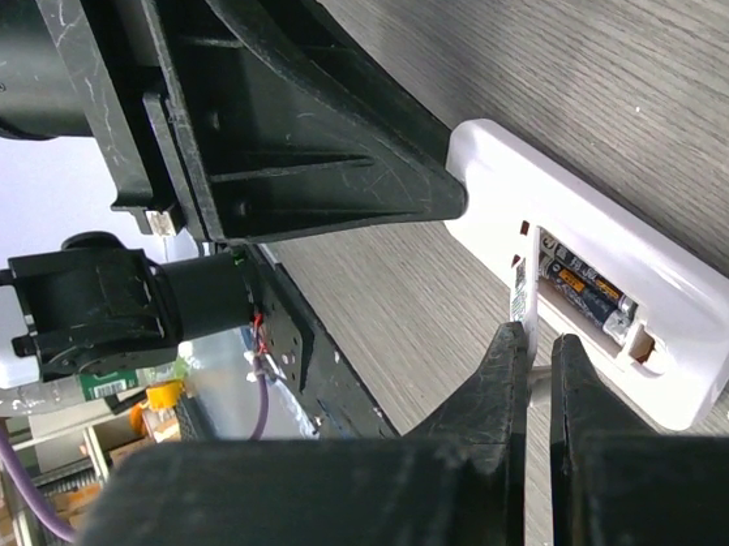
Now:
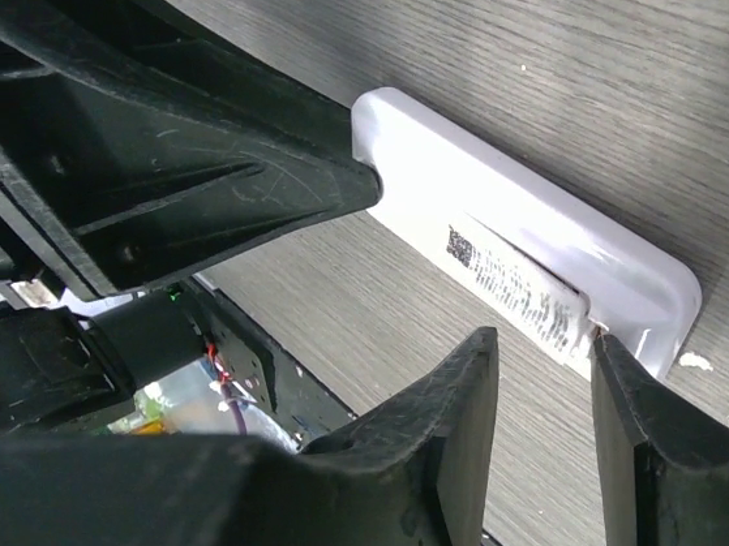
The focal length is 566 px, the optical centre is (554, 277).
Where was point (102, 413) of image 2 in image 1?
[147, 355]
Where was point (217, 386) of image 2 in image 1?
[250, 356]
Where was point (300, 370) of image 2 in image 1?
[338, 356]
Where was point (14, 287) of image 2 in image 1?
[147, 214]
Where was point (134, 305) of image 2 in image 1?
[201, 262]
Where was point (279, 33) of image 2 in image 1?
[411, 40]
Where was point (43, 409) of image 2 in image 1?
[99, 337]
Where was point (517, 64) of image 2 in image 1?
[632, 105]
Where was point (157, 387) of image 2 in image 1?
[189, 347]
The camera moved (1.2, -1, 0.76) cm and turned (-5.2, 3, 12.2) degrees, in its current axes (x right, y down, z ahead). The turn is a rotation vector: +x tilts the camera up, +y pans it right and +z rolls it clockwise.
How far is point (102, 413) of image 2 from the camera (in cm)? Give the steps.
Same point in image 1: (147, 355)
Lens distortion: small
With the camera's turn undone = (147, 355) rotated by (5.2, -3, -12.2) degrees = (129, 395)
Shift in x = 129 - 102 = 27 px
Pixels from centre = 129 - 554 = -425 px
Depth = (focal length * move right - pixels from centre * move ahead) / shift = (566 * 1.2 - (-425) * 0.76) / 27 = (679.2 - (-323)) / 27 = 1002.2 / 27 = 37.1 cm
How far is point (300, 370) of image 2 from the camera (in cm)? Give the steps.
Same point in image 1: (338, 356)
Lens distortion: small
With the camera's turn undone = (338, 356) rotated by (5.2, -3, -12.2) degrees = (323, 353)
Shift in x = 323 - 300 = 23 px
Pixels from centre = 323 - 554 = -231 px
Depth = (focal length * move right - pixels from centre * move ahead) / shift = (566 * 1.2 - (-231) * 0.76) / 23 = (679.2 - (-175.56)) / 23 = 854.76 / 23 = 37.2 cm
